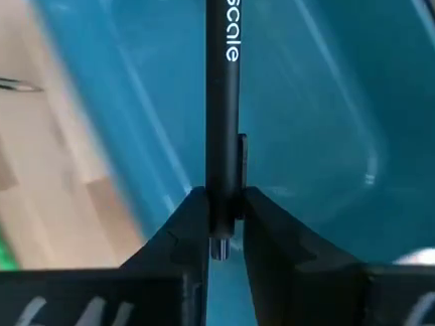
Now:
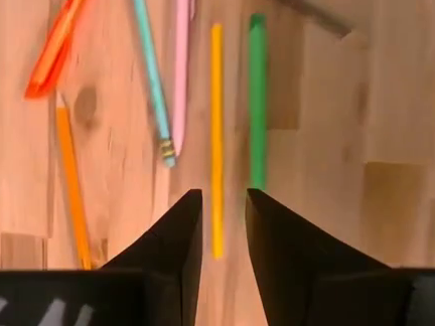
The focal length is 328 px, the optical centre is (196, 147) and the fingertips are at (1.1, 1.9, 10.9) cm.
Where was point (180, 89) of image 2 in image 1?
out of view
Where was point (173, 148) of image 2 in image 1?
out of view
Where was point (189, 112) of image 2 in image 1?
out of view
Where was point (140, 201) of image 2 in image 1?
out of view
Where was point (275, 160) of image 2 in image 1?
[8, 219]
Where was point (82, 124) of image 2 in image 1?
out of view
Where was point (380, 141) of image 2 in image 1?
[89, 161]
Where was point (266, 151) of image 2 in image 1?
out of view
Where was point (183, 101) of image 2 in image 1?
out of view
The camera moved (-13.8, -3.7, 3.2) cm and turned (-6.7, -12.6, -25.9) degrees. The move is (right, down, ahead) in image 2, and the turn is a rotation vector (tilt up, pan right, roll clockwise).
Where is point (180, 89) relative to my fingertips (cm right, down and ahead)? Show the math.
Match in image 1: out of view, so can't triangulate
Estimated depth ≈ 22.8 cm
Right of the camera = (x - centre x) · depth / focal length = (180 - 196) · 22.8 / 328 = -1.1 cm
Down from the camera = (y - centre y) · depth / focal length = (89 - 147) · 22.8 / 328 = -4.0 cm
From the fingertips = (right, down, depth) - fingertips = (-1.1, -4.0, 22.8) - (1.1, 1.9, 10.9) = (-2.2, -5.9, 11.9) cm
Between the fingers? no
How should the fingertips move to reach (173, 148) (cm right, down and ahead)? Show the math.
Match in image 1: out of view, so can't triangulate
Estimated depth ≈ 23.3 cm
Right of the camera = (x - centre x) · depth / focal length = (173 - 196) · 23.3 / 328 = -1.6 cm
Down from the camera = (y - centre y) · depth / focal length = (148 - 147) · 23.3 / 328 = 0.1 cm
From the fingertips = (right, down, depth) - fingertips = (-1.6, 0.1, 23.3) - (1.1, 1.9, 10.9) = (-2.7, -1.8, 12.4) cm
Between the fingers? no
